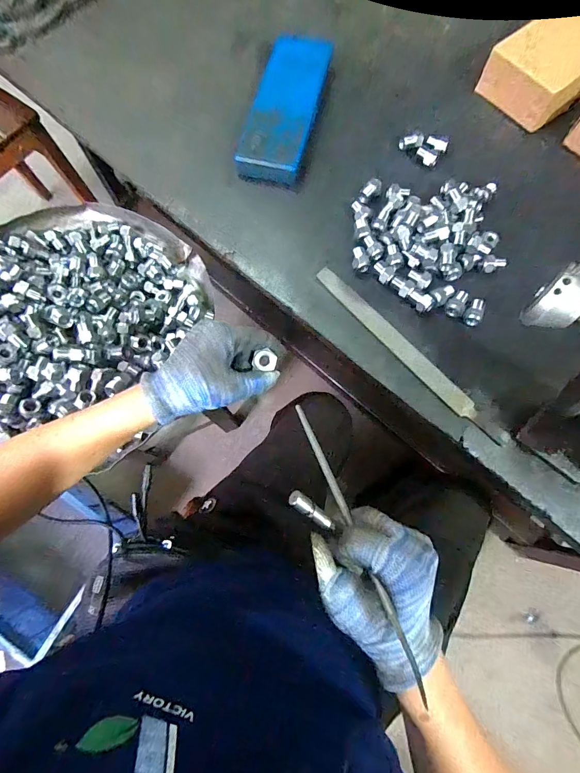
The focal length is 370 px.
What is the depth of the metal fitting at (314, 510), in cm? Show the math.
Endpoints: (289, 495), (336, 528)
Actual size ~ 4.0 cm
Size in pixels = sqrt((336 - 289)**2 + (528 - 495)**2) = 57 px
Distance = focal length * actual size / size in pixels = 370 * 4.0 / 57 = 26.0 cm
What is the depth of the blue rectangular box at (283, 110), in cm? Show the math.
Endpoints: (305, 37), (261, 182)
Actual size ~ 22.2 cm
Size in pixels = sqrt((305 - 261)**2 + (182 - 37)**2) = 152 px
Distance = focal length * actual size / size in pixels = 370 * 22.2 / 152 = 54.0 cm
